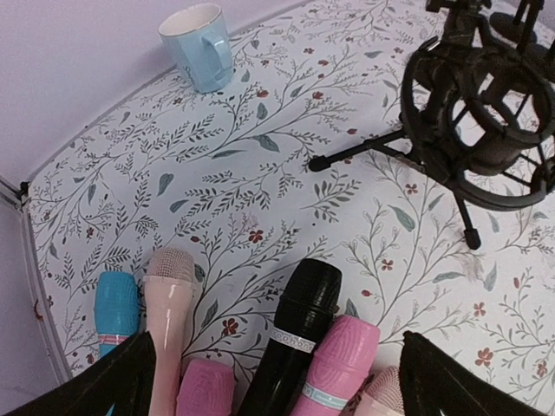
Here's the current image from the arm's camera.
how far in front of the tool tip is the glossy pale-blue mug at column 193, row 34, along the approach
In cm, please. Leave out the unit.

29

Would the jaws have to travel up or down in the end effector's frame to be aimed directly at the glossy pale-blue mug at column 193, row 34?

up

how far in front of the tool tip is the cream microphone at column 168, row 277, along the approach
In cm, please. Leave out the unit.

12

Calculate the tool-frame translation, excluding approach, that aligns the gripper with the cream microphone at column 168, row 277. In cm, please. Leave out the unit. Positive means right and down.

(-9, 7)

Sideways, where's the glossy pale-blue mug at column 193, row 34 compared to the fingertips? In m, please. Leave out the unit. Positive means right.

-0.09

